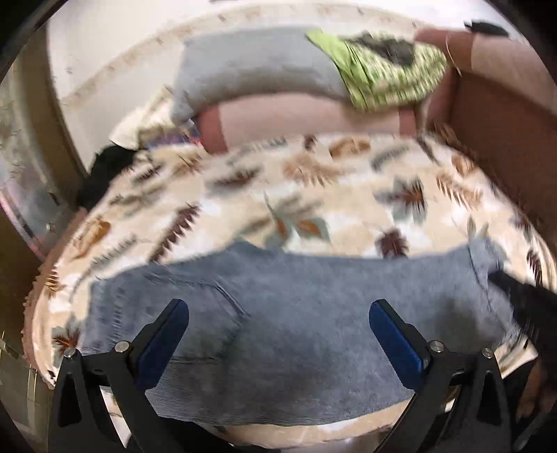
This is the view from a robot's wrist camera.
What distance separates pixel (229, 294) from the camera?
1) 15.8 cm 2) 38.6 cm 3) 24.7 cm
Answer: 3
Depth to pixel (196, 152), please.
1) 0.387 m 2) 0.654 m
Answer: 2
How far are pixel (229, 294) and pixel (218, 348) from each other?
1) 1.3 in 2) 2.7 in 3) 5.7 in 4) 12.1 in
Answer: 2
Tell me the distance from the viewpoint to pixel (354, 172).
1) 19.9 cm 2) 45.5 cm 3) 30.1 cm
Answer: 2
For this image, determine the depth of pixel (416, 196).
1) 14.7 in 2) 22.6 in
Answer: 1
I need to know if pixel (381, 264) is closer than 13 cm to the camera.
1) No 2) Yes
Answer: 1
